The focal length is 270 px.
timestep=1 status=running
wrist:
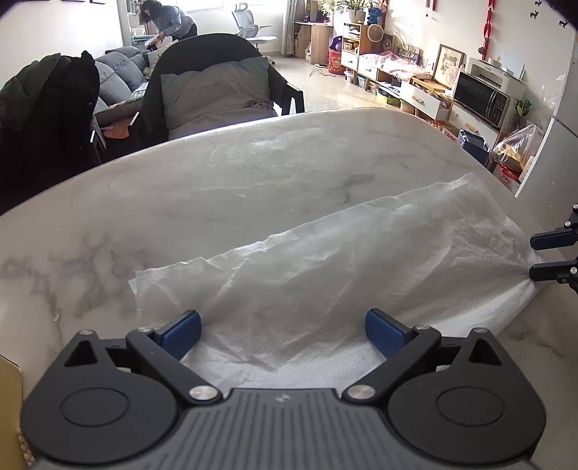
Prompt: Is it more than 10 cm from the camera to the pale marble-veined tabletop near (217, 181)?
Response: Yes

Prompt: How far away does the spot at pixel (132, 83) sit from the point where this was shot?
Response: 171.8 cm

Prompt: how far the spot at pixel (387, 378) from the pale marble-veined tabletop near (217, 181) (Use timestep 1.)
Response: 22.9 cm

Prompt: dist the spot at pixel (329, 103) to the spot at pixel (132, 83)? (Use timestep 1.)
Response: 184.5 cm

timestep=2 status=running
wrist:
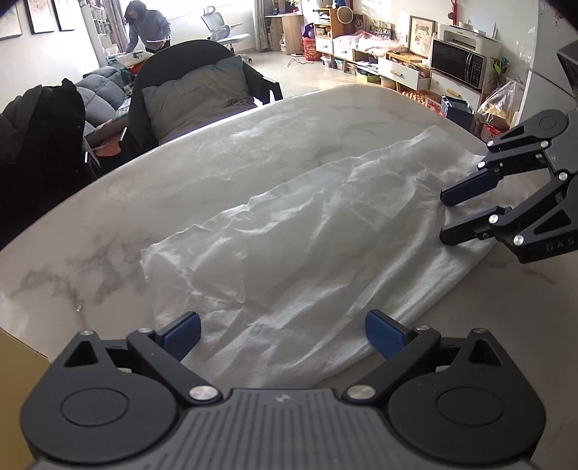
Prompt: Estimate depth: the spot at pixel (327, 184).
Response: 21.0 cm

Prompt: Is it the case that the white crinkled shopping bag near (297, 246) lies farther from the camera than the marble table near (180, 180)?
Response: No

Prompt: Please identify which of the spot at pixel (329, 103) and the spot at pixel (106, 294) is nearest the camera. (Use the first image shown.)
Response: The spot at pixel (106, 294)

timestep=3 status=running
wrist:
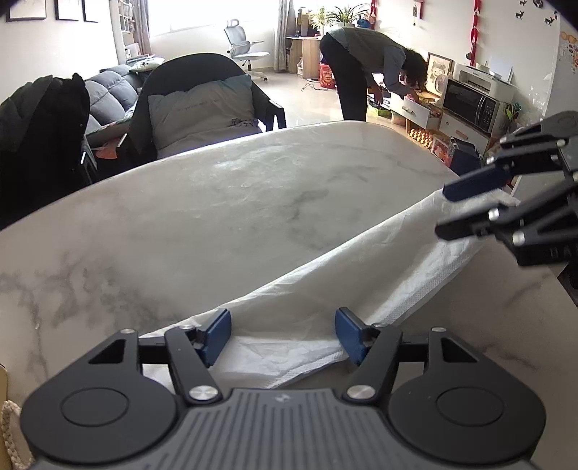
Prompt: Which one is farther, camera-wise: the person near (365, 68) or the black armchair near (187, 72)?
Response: The person

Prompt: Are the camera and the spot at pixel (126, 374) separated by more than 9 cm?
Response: No

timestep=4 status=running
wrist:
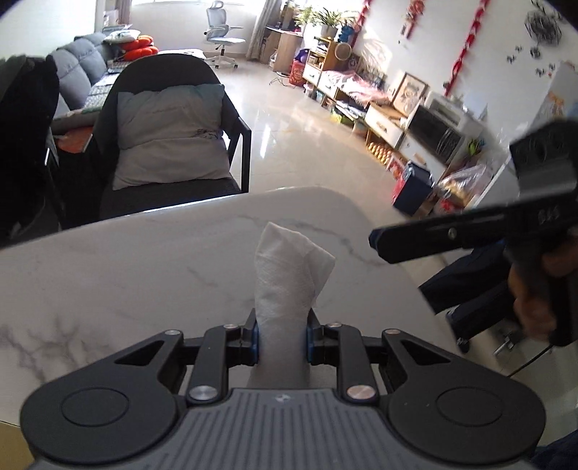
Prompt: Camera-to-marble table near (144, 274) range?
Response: 27.1 cm

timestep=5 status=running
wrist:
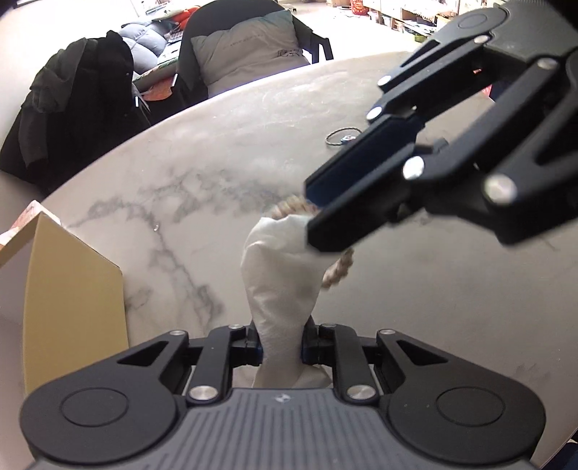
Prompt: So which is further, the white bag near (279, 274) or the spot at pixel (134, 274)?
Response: The spot at pixel (134, 274)

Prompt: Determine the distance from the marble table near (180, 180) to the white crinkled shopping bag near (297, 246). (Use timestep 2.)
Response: 17.0 cm

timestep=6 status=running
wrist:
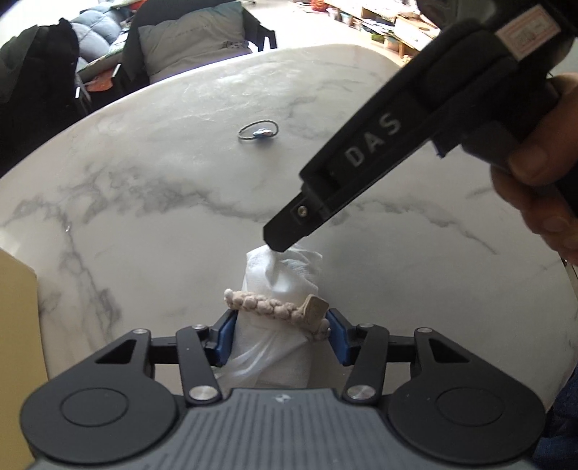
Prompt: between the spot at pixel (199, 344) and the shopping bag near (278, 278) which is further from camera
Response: The shopping bag near (278, 278)

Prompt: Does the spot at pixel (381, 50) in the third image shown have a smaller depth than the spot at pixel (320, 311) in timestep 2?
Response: No

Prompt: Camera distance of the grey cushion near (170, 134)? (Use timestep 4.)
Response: 78.1 cm

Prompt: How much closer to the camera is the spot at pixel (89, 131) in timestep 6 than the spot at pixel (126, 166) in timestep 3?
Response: 42.7 cm

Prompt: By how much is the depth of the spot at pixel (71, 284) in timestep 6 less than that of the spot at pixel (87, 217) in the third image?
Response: 6.9 cm

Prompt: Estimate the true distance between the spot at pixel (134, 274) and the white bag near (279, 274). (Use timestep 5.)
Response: 20.0 cm

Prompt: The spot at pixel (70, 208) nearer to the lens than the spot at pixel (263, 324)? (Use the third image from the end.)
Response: No

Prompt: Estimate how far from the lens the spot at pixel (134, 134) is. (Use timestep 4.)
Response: 73.8 cm

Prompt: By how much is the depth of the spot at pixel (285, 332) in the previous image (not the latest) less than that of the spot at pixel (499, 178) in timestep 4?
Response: 99.7 cm

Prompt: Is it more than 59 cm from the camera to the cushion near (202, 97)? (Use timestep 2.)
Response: Yes

